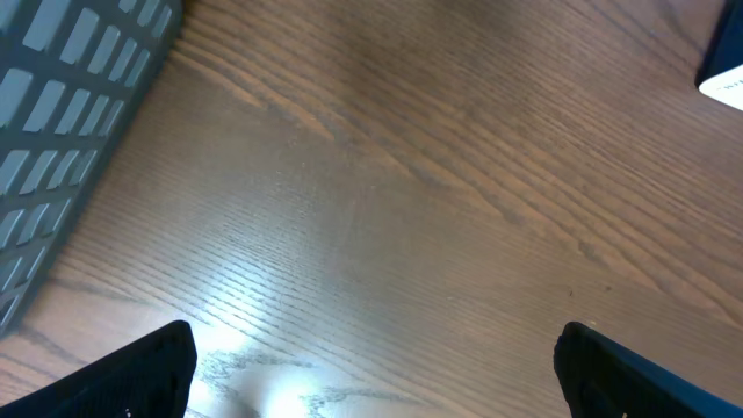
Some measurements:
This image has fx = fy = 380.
In the pointing direction, the distance still to close between the jaws and the grey basket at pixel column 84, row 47 is 126 millimetres.
Relative to the end effector, the grey basket falls on the left.
